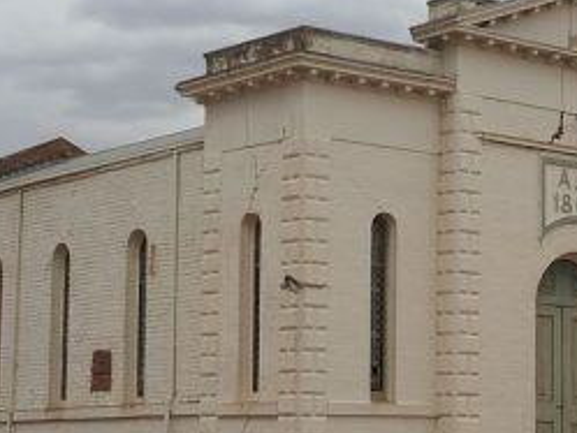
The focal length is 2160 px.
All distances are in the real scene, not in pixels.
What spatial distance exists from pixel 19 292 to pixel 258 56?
774cm

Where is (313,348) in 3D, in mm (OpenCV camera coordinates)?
(302, 1558, 25422)

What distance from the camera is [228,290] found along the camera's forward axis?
26.7 metres

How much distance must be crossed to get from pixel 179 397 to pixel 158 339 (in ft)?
3.70

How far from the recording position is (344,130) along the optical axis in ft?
85.3

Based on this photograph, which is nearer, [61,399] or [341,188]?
[341,188]

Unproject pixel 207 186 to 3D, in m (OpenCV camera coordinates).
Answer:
(-1.03, -0.38, 27.36)

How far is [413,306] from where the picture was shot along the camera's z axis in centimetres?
2647

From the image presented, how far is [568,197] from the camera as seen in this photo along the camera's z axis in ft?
91.1

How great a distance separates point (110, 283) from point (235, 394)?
13.0ft

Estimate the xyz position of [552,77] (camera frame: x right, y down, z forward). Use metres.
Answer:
(3.40, -1.79, 27.64)

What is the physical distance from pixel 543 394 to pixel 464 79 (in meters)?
4.29

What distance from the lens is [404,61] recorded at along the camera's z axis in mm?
26402

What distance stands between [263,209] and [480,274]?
2.83 meters

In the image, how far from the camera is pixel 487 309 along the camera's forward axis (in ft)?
87.7

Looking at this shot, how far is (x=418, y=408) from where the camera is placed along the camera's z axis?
86.7 feet

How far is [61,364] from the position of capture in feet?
102

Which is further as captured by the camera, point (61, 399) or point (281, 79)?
point (61, 399)

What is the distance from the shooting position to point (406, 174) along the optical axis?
2657 cm

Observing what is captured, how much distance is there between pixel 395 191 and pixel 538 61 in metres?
2.72
